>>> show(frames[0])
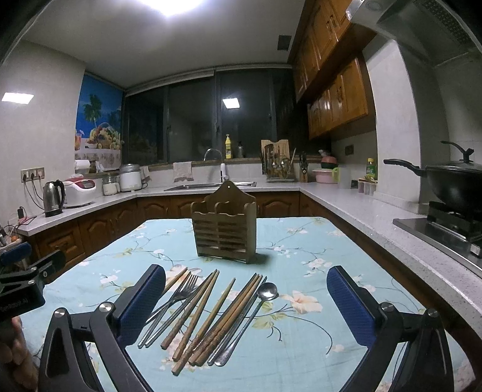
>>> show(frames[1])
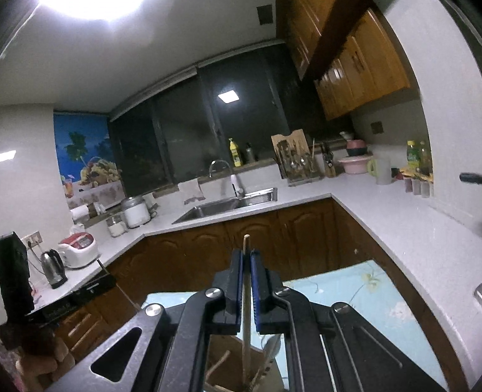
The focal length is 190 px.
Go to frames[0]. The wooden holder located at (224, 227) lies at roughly 0.43 m from the camera.
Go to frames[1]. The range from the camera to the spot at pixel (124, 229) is 1.60 m.
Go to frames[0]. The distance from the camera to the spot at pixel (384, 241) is 0.36 m.
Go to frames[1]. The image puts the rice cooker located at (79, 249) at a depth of 0.88 m.
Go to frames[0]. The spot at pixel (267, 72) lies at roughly 2.00 m from the camera.
